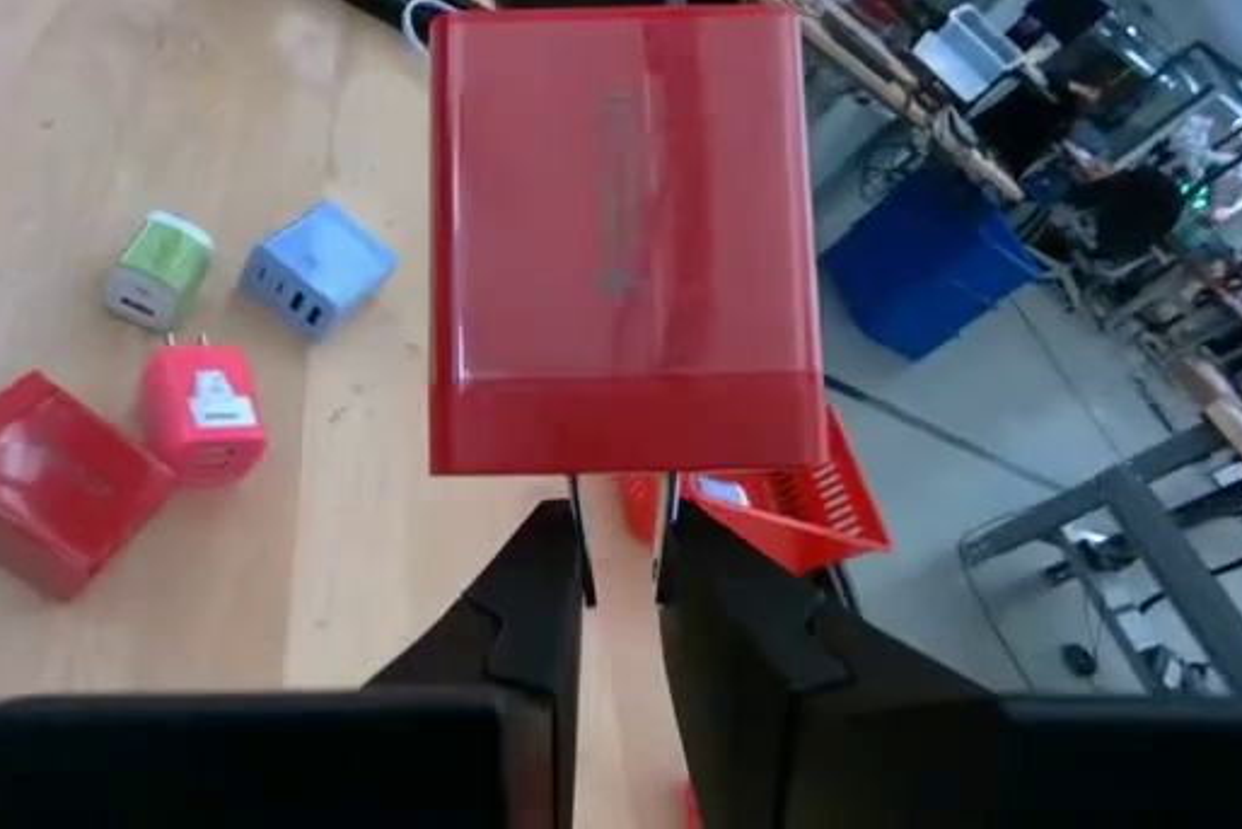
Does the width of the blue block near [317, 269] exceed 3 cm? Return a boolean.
True
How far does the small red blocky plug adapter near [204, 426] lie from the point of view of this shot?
About 25.1 cm
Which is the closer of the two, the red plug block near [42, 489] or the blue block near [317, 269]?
The red plug block
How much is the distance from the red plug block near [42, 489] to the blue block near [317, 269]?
About 14.7 cm
